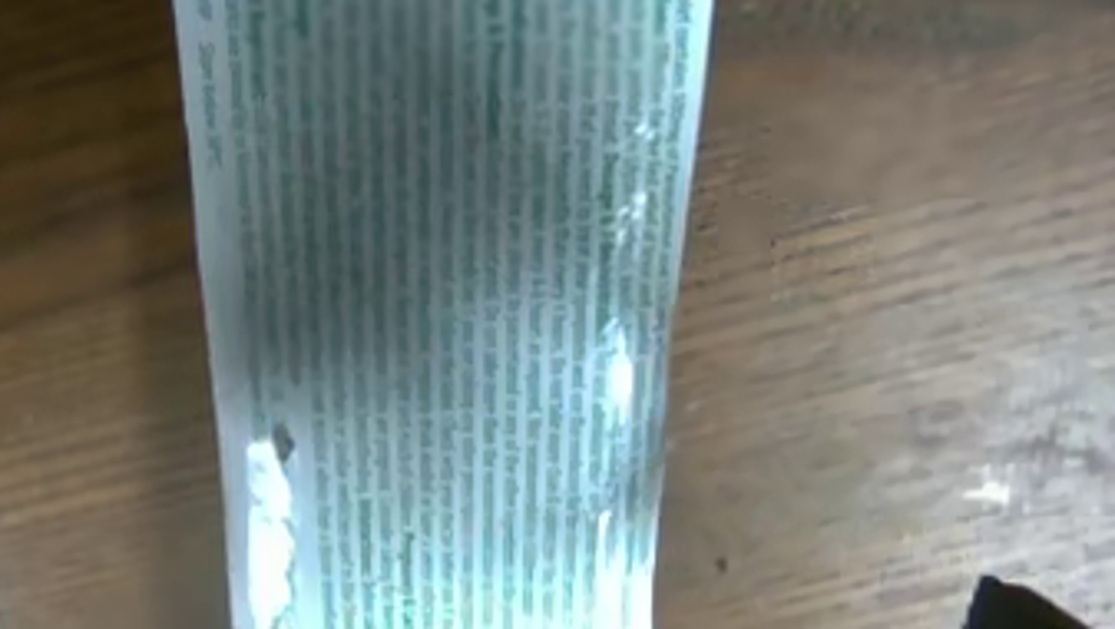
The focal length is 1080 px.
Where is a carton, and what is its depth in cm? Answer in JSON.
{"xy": [438, 266], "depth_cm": 10.6}
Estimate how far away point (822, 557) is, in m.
0.149
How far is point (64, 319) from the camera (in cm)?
14.2
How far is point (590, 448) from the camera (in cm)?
11.2
